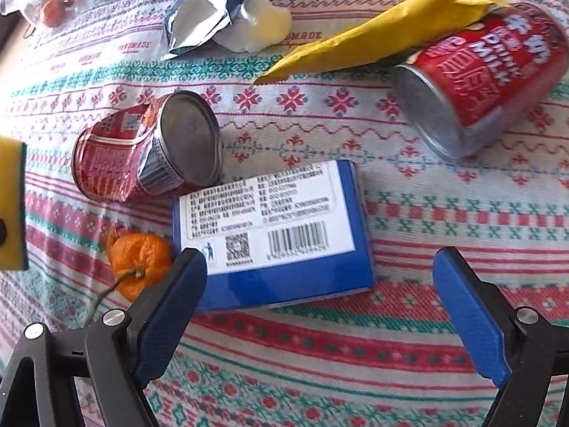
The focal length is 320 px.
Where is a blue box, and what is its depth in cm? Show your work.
Location: (275, 231)
Edge pixels: (259, 176), (287, 305)
Apparent size = √((287 - 259)² + (305 - 176)²) = 132 px
True size ≈ 5.7 cm
Distance from the camera = focal length · true size / apparent size = 320 · 5.7 / 132 = 13.8 cm
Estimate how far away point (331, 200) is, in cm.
13.1
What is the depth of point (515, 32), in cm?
11.2
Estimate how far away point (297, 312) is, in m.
0.14
